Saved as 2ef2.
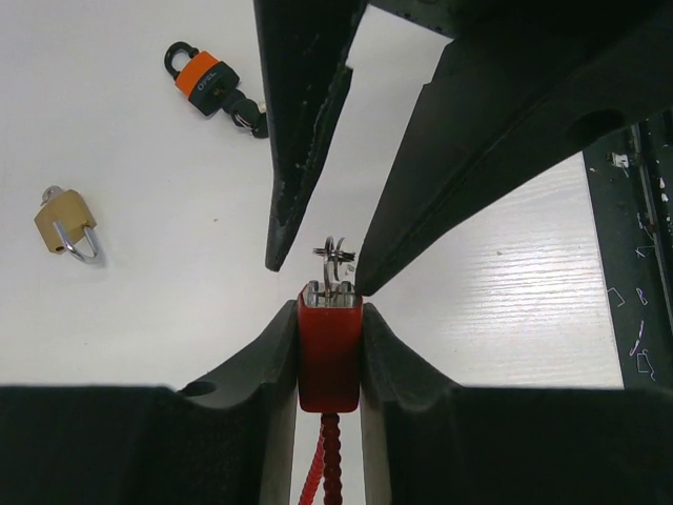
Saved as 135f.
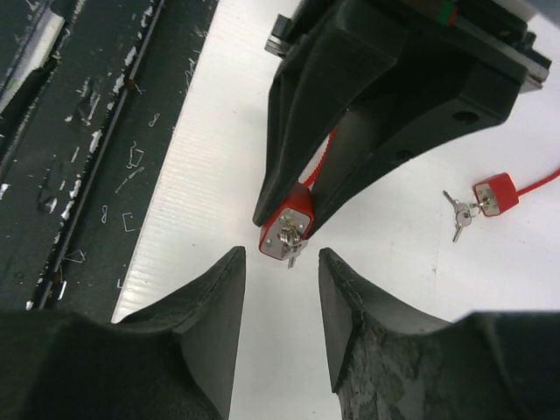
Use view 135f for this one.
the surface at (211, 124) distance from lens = 10.1 inches
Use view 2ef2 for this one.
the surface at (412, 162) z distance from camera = 4.2 inches
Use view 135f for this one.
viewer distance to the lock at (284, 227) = 6.6 inches
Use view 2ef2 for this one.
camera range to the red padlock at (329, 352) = 4.5 inches
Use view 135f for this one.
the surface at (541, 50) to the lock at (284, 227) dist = 17.3 inches
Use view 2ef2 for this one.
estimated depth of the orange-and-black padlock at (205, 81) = 13.7 inches
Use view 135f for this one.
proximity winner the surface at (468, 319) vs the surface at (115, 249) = the surface at (468, 319)
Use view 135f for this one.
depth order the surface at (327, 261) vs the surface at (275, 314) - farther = the surface at (275, 314)
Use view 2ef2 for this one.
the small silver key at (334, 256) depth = 4.9 inches
